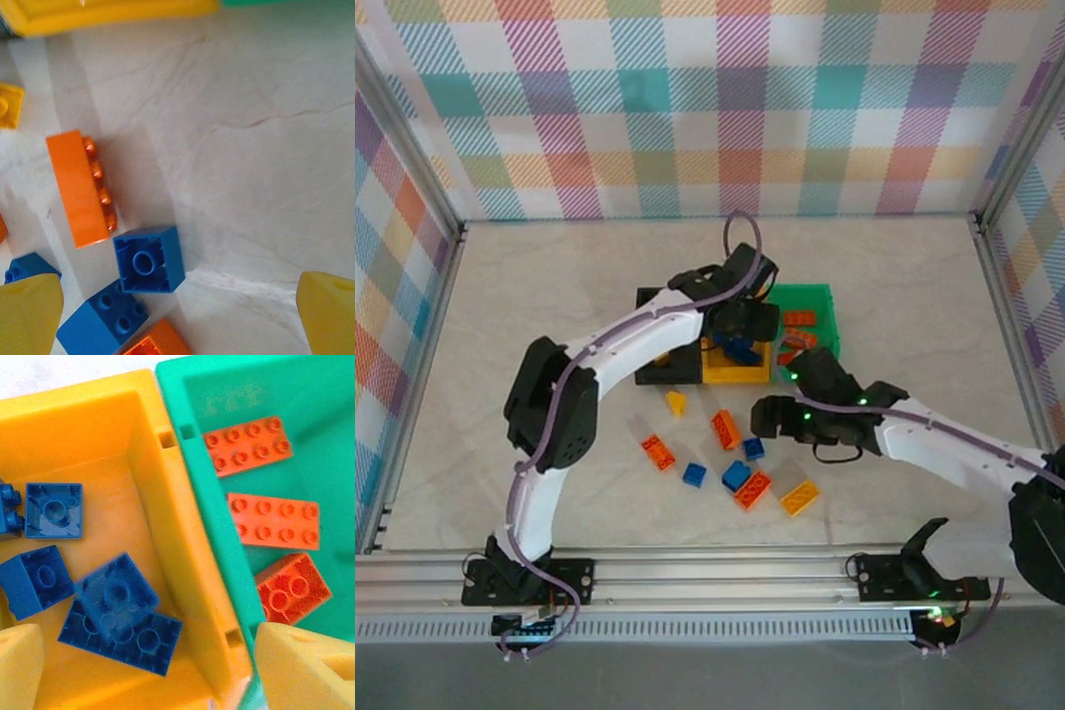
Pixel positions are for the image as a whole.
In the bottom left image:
Does the yellow-orange bin @ (58, 430) lie on the left-hand or right-hand side of the gripper? Use a full sentence. The side of the gripper that the yellow-orange bin @ (58, 430) is on is the left.
to point at the green bin @ (353, 413) how must the gripper move in left right and up down
Use a full sentence. To point right at the green bin @ (353, 413), I need to shift 0.116 meters right and 0.054 meters up.
How much more forward travel do the fingers need to be level with the green bin @ (353, 413)? Use a full sentence. Along the tool axis, the green bin @ (353, 413) sits beyond the tool tip by 0.111 meters.
how far do I still have to push forward to be even with the yellow-orange bin @ (58, 430)
Use a full sentence. In the pointing direction, the distance still to close between the jaws and the yellow-orange bin @ (58, 430) is 0.081 meters.
